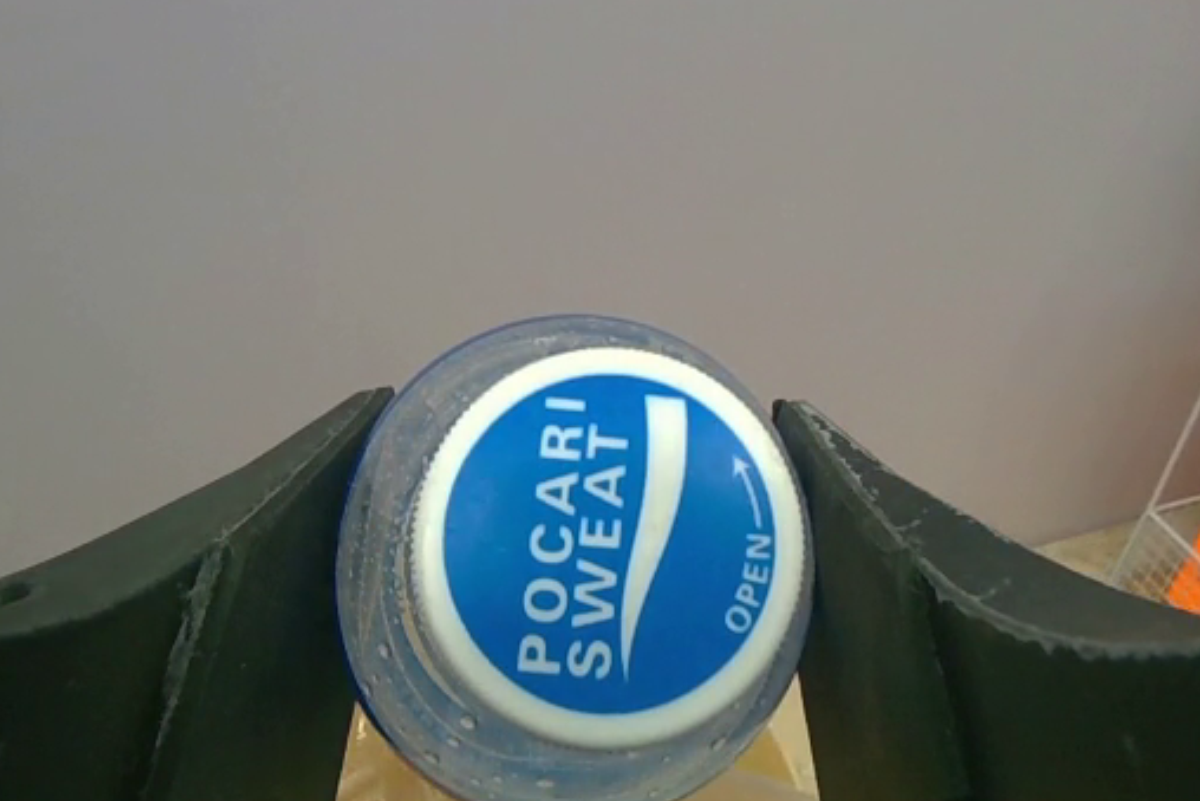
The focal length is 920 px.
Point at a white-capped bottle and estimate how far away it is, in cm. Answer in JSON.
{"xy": [577, 539], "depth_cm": 9.6}
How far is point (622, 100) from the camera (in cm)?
41.8
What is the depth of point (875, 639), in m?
0.092
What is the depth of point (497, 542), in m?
0.096
